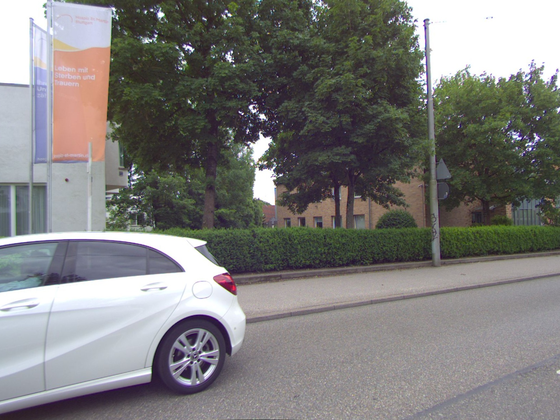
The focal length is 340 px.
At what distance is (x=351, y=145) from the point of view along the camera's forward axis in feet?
39.3

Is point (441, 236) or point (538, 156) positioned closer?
point (441, 236)

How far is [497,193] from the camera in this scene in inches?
975

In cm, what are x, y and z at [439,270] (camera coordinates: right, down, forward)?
(523, 191, 1161)

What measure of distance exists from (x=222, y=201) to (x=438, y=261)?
2725cm

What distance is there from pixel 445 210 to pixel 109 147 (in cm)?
2370

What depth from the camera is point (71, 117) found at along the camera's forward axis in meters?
8.39

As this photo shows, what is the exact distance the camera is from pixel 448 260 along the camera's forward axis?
1391 cm

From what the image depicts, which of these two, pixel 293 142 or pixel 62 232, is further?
pixel 62 232

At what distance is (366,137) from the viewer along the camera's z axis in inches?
457

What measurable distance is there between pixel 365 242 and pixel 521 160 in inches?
536

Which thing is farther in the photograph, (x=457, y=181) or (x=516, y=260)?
(x=457, y=181)

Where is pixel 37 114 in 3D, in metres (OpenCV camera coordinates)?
(-7.06, -2.67, 9.73)

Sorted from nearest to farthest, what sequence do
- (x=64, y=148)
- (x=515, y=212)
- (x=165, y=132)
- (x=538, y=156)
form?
1. (x=64, y=148)
2. (x=165, y=132)
3. (x=538, y=156)
4. (x=515, y=212)

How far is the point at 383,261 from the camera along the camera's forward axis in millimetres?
12547

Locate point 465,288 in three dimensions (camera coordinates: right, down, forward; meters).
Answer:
(4.66, 1.90, 8.92)

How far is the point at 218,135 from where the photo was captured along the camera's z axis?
57.3 ft

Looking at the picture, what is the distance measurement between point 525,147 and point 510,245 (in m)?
6.00

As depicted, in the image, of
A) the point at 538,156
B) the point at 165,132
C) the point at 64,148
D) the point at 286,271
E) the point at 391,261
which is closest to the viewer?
the point at 64,148

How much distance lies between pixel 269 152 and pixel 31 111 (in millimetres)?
12479

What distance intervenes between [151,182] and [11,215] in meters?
14.7

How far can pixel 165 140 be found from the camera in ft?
52.8

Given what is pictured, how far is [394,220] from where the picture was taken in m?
23.0
